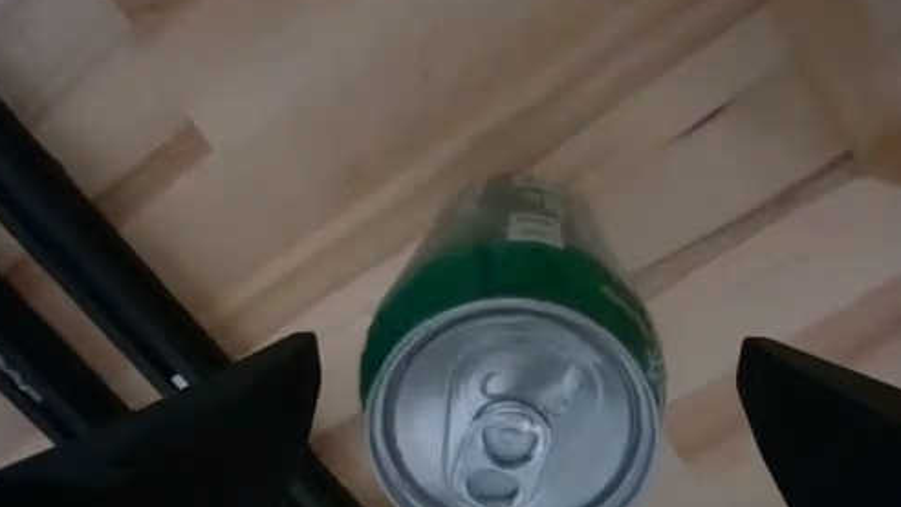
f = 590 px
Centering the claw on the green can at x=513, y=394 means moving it 0.6 cm left and 0.3 cm down.
